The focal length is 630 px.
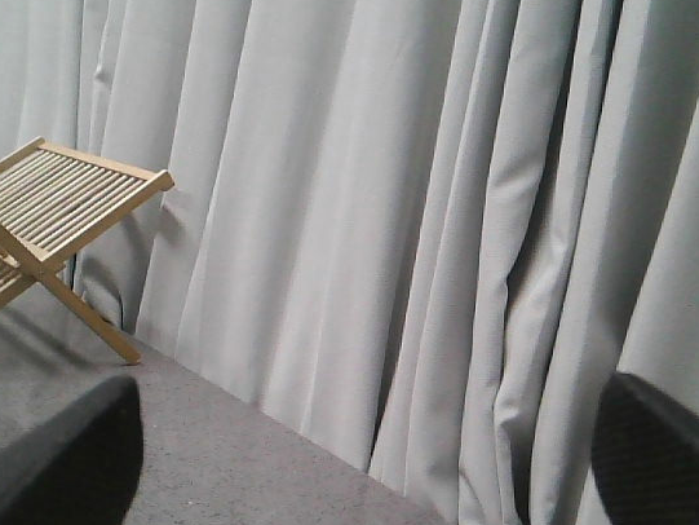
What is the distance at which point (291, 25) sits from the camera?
0.784 m

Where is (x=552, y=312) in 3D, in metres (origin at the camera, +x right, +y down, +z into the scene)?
(0.176, 0.043, 0.545)

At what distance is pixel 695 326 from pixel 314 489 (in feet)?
1.286

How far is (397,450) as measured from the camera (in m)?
0.677

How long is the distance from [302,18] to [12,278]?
18.31 inches

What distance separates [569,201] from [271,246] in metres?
0.410

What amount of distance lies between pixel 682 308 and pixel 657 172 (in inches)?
4.49

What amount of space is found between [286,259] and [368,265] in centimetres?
16.6

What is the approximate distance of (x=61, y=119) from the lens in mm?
1183

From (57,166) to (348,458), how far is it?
675 mm

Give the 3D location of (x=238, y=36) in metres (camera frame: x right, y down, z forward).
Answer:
(-0.151, -0.307, 0.866)

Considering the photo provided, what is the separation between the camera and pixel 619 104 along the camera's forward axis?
506 millimetres

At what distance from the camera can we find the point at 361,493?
0.662 meters

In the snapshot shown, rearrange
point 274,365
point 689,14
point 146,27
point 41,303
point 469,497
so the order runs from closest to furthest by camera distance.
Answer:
point 689,14 → point 469,497 → point 274,365 → point 146,27 → point 41,303

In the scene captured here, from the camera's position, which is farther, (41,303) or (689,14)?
(41,303)

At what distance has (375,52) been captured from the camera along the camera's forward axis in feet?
2.252

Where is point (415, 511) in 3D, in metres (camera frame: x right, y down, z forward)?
(0.067, 0.250, 0.645)

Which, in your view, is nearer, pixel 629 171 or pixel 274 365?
pixel 629 171

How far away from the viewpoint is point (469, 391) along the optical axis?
61.0 cm

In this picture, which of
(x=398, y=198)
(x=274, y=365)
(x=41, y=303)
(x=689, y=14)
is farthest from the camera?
(x=41, y=303)

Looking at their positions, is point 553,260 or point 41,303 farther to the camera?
point 41,303

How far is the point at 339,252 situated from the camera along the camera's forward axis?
2.384 ft

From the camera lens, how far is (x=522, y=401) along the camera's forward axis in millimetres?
559
